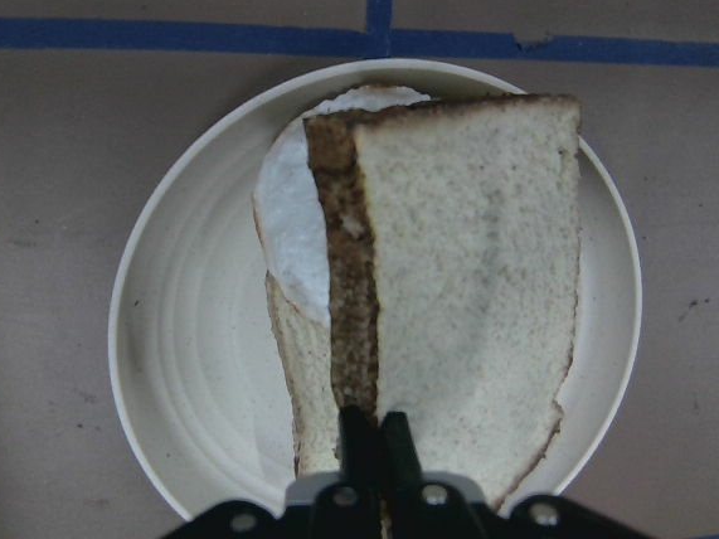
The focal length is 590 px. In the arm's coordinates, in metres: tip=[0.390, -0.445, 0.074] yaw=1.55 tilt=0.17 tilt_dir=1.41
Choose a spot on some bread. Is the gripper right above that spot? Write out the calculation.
Bread: pixel (465, 275)
Where the gripper would land: (324, 352)
Offset right in the image ≈ 0.025 m
Offset up in the image ≈ 0.048 m
Image right, in the arm's axes = (cos(yaw), sin(yaw)) = (cos(1.55), sin(1.55)) = (0.021, 1.000)
Image up, in the arm's axes = (-sin(yaw), cos(yaw)) = (-1.000, 0.021)
Move = offset right * image right + offset up * image up = 0.025 * (0.021, 1.000) + 0.048 * (-1.000, 0.021) = (-0.047, 0.026) m
New position = tip + move = (0.390, -0.445) + (-0.047, 0.026) = (0.343, -0.419) m
Length of the move = sqrt((-0.047)^2 + 0.026^2) = 0.054 m
Lined up (within 0.02 m)? 0.054 >= 0.02, so no
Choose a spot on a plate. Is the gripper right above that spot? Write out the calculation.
Plate: pixel (163, 312)
Where the gripper would land: (324, 352)
Offset right in the image ≈ -0.061 m
Offset up in the image ≈ 0.025 m
Image right, in the arm's axes = (cos(yaw), sin(yaw)) = (cos(1.55), sin(1.55)) = (0.021, 1.000)
Image up, in the arm's axes = (-sin(yaw), cos(yaw)) = (-1.000, 0.021)
Move = offset right * image right + offset up * image up = -0.061 * (0.021, 1.000) + 0.025 * (-1.000, 0.021) = (-0.026, -0.060) m
New position = tip + move = (0.390, -0.445) + (-0.026, -0.060) = (0.364, -0.505) m
Length of the move = sqrt((-0.026)^2 + (-0.060)^2) = 0.065 m
Lined up (within 0.02 m)? 0.065 >= 0.02, so no
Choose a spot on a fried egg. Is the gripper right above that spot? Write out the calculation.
Fried egg: pixel (288, 205)
Where the gripper would land: (324, 352)
Offset right in the image ≈ -0.015 m
Offset up in the image ≈ 0.063 m
Image right, in the arm's axes = (cos(yaw), sin(yaw)) = (cos(1.55), sin(1.55)) = (0.021, 1.000)
Image up, in the arm's axes = (-sin(yaw), cos(yaw)) = (-1.000, 0.021)
Move = offset right * image right + offset up * image up = -0.015 * (0.021, 1.000) + 0.063 * (-1.000, 0.021) = (-0.063, -0.014) m
New position = tip + move = (0.390, -0.445) + (-0.063, -0.014) = (0.327, -0.459) m
Length of the move = sqrt((-0.063)^2 + (-0.014)^2) = 0.065 m
Lined up (within 0.02 m)? 0.065 >= 0.02, so no
